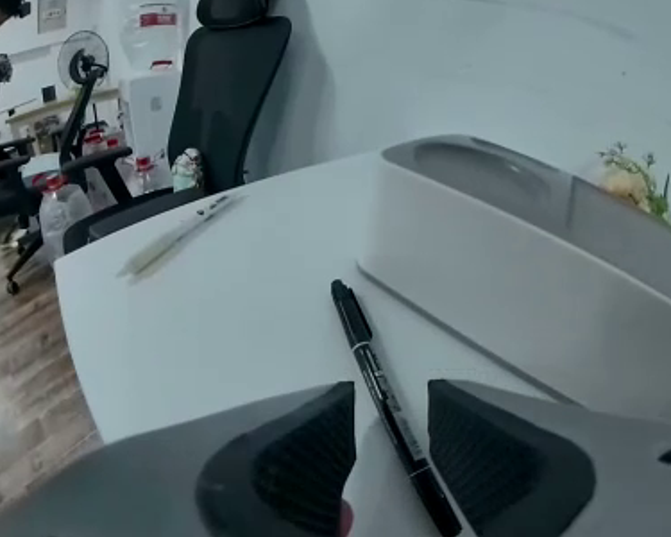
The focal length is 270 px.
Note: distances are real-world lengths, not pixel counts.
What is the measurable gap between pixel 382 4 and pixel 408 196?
0.605 metres

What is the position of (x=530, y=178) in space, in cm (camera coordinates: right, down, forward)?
(13.2, -6.2, 14.8)

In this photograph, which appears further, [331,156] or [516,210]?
[331,156]

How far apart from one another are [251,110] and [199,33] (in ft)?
1.559

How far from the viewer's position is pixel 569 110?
0.303 metres

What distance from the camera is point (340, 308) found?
0.160 m

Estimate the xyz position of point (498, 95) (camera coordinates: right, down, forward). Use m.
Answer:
(0.286, -0.319, 0.378)

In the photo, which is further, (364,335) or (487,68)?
(487,68)

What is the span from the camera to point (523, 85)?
0.338 m

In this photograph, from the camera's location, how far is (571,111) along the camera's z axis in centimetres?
30.2

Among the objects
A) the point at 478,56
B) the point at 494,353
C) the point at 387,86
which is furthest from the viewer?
the point at 387,86

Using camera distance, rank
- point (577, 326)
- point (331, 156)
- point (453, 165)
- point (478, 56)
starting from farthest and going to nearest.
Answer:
point (331, 156) → point (478, 56) → point (453, 165) → point (577, 326)

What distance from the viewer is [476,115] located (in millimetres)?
423

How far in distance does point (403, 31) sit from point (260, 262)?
56.9 centimetres

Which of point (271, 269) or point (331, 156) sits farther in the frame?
point (331, 156)

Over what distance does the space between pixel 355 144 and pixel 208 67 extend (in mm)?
552

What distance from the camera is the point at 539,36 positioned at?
27.7 centimetres

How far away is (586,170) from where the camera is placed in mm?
310

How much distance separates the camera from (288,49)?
646 millimetres

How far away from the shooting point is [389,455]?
0.349 ft

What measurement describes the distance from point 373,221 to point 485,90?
0.452 m

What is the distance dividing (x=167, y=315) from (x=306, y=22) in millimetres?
788

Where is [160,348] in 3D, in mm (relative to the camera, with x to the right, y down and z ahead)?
(-98, 44, 140)
